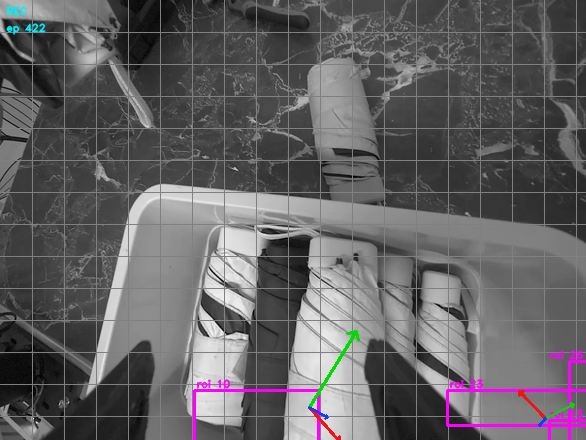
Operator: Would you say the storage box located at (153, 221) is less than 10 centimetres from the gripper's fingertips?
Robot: No.
